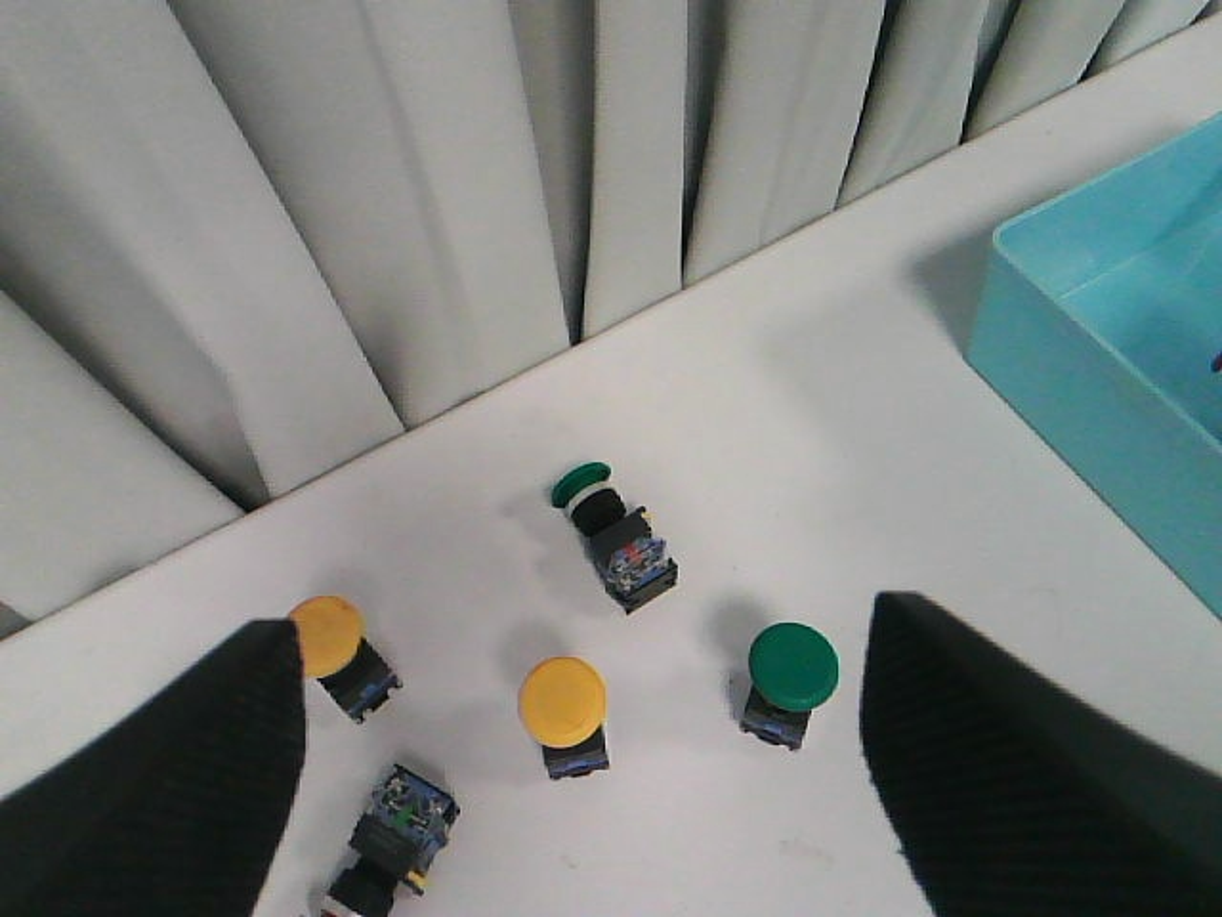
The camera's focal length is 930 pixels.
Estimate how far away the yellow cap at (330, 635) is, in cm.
44.0
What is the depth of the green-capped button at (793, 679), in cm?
39.1
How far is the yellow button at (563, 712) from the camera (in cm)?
38.7
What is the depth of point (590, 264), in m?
0.541
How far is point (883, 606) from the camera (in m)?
0.106
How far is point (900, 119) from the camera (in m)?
0.596
